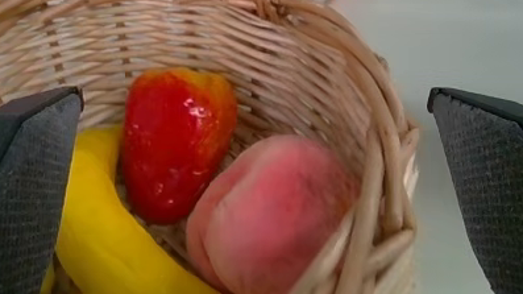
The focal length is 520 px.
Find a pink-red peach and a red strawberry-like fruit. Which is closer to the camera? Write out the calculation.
Pink-red peach: at (273, 216), depth: about 17.1 cm
Red strawberry-like fruit: at (171, 137), depth: about 22.4 cm
Depths: 17.1 < 22.4
Answer: pink-red peach
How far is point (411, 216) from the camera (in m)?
0.126
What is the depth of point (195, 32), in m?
0.249
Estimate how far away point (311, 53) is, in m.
0.205
